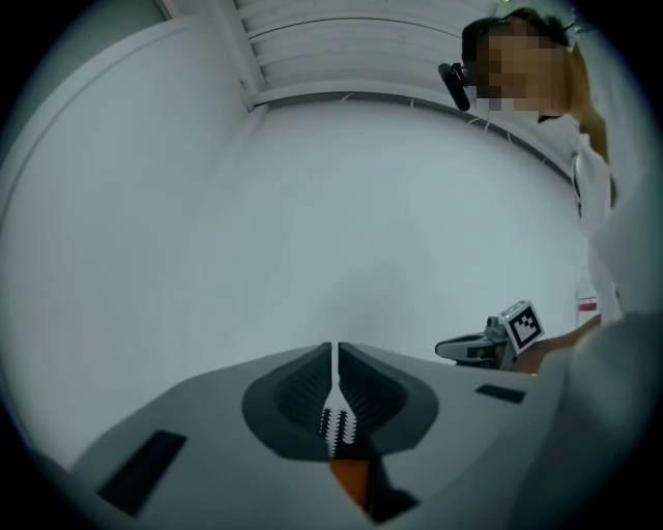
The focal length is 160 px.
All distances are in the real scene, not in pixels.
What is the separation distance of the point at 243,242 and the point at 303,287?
0.368 m

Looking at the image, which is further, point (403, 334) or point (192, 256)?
point (192, 256)

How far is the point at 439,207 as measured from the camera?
654 mm

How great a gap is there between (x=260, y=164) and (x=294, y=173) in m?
0.261

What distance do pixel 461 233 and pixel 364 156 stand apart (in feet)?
2.105

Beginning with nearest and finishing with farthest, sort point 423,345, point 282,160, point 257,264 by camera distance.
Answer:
1. point 423,345
2. point 257,264
3. point 282,160

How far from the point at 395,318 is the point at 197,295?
0.940 m

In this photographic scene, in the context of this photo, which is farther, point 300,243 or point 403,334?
point 300,243

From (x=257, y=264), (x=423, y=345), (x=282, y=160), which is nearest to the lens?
(x=423, y=345)

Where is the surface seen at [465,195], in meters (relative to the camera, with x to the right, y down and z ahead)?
(0.726, -0.380, 0.657)

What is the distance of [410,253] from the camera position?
626mm

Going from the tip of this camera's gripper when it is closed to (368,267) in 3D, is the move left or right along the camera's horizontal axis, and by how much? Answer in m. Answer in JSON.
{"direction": "right", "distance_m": 0.140}

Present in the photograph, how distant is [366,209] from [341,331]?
1.770 ft

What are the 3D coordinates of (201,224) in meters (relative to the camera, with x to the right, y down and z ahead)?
(-0.740, -0.231, 0.722)

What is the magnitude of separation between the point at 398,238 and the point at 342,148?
2.018 feet

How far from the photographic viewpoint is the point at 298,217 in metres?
0.700

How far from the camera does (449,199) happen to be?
65.9cm

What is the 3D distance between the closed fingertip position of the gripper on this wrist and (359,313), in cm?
51.7

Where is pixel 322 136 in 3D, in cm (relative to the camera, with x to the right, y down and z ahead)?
(-5.9, -80.7, 81.7)

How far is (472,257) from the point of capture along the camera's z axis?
591 mm

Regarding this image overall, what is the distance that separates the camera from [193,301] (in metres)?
0.638

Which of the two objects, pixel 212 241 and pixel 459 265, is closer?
pixel 459 265

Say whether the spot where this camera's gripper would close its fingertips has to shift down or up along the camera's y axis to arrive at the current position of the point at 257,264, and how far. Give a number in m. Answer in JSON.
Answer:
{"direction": "up", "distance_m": 0.054}

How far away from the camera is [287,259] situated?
66.2 cm

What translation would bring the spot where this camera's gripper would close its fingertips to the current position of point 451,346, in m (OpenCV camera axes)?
(0.211, 0.097, 0.117)

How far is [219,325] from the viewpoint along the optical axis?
0.617 m

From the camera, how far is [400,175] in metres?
0.707
